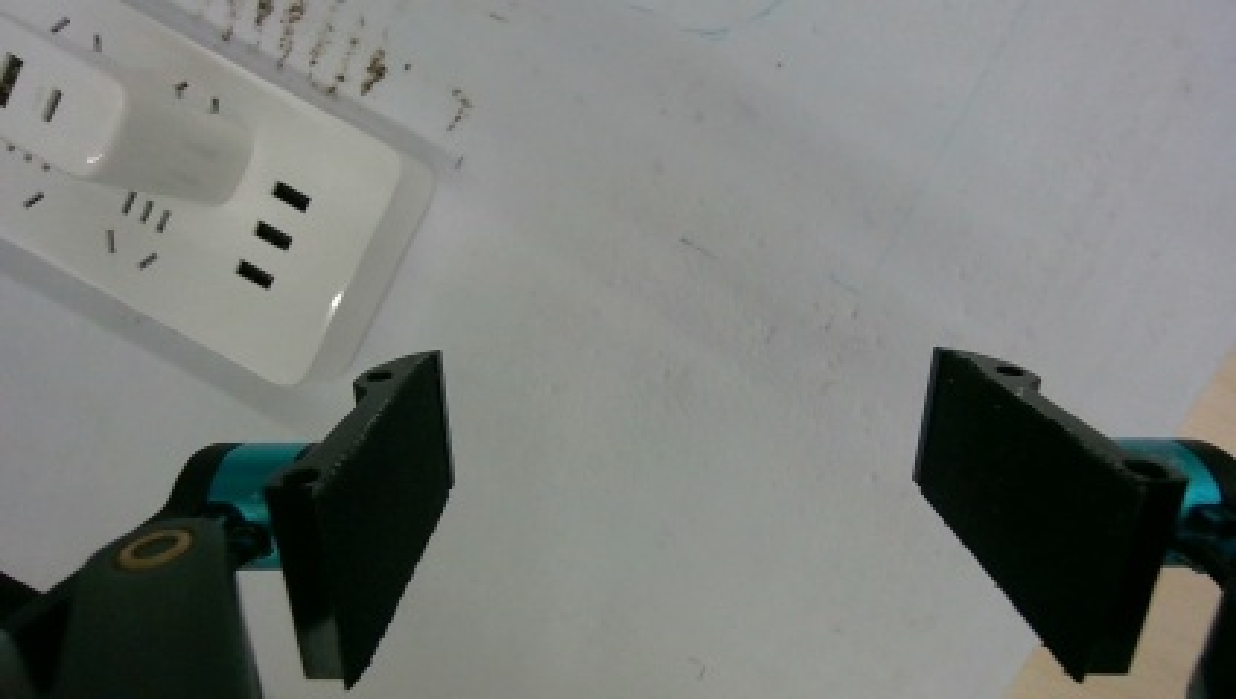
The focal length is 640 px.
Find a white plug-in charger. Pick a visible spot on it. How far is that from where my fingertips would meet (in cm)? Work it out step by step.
Where the fingertips would meet: at (667, 385), depth ≈ 11.2 cm
White plug-in charger: at (199, 190), depth ≈ 19.2 cm
Ahead = object depth − fingertip depth = 19.2 − 11.2 = 8.0 cm
Right of the fingertips ≈ -13.6 cm
Down from the fingertips ≈ -5.5 cm
Distance = √(ahead² + right² + down²) = √(8.0² + (-13.6)² + (-5.5)²) = 16.7 cm
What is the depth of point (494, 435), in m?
0.232
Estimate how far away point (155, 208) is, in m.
0.202
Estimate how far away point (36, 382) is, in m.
0.239
